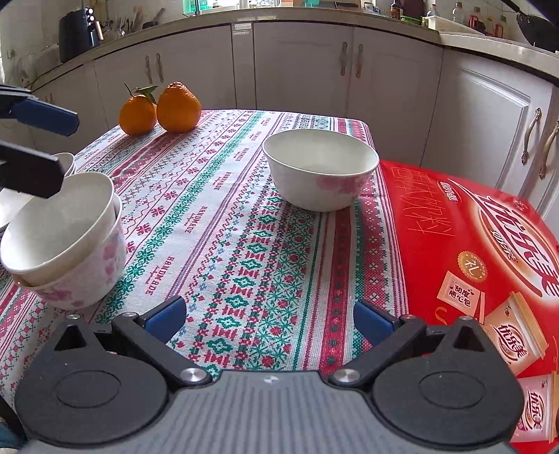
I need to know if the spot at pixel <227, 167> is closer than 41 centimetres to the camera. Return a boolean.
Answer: true
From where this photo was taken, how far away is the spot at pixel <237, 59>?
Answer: 85.4 centimetres
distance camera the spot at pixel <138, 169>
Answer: 32.7 centimetres
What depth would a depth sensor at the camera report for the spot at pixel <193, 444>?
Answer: 3.2 centimetres
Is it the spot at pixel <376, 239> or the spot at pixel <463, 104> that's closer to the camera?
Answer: the spot at pixel <376, 239>
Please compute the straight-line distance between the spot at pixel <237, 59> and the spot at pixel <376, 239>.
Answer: 98.8 centimetres
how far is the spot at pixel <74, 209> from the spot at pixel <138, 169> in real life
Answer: 15.9 centimetres
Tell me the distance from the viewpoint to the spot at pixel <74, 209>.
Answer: 18.5 centimetres
